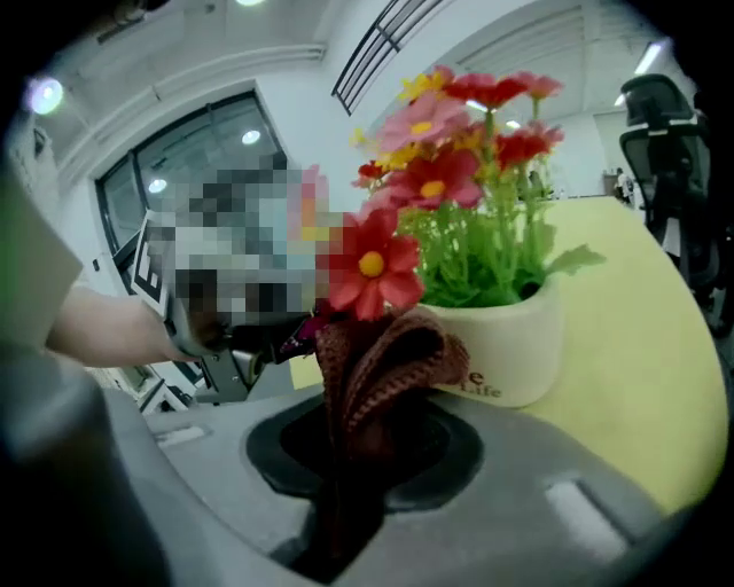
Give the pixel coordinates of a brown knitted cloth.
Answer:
(384, 368)

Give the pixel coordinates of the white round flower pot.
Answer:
(505, 343)

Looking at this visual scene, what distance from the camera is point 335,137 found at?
7.589 feet

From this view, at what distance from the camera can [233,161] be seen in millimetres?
2009
